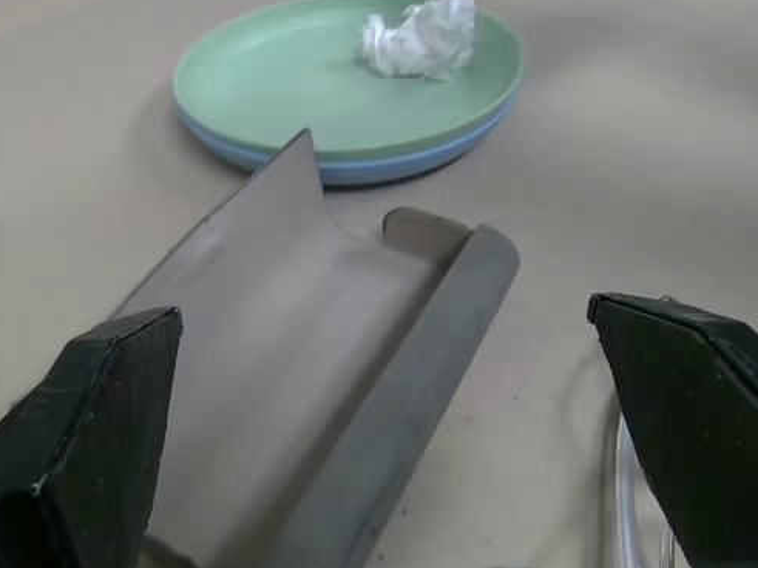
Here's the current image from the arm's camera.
**Question:** What's the small white scrap @ (429,43)'s width in millimeters? Answer in JSON.
**Answer:** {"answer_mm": 39}

**Question:** From the image, estimate how long the small white scrap @ (429,43) really is. (in millimeters) Answer in JSON.
**Answer:** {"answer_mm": 69}

